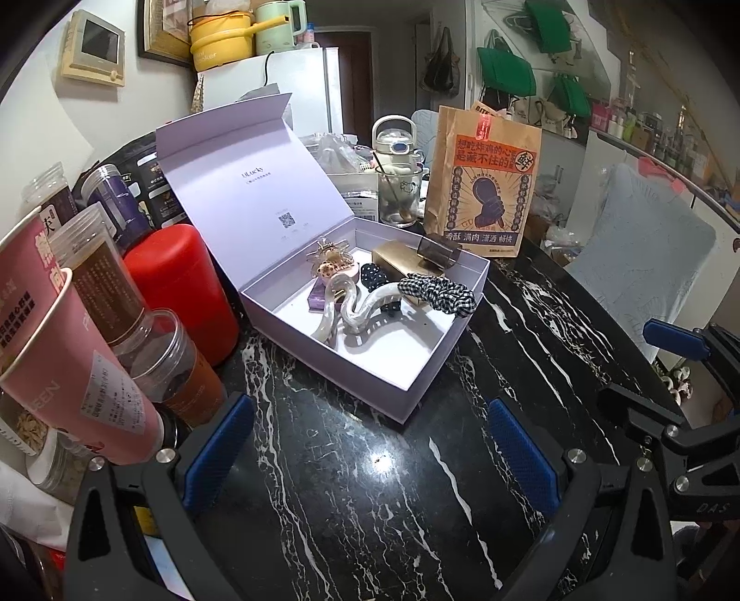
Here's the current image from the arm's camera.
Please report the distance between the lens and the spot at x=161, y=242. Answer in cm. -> About 22.0 centimeters.
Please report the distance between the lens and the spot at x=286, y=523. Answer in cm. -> About 18.3 centimeters.
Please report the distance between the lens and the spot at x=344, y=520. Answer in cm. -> About 18.7 centimeters.
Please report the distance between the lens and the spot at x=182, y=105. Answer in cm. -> About 64.1 centimeters.
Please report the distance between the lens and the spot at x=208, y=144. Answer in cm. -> About 29.8 centimeters.
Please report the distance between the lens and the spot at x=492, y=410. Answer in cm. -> About 10.5 centimeters.
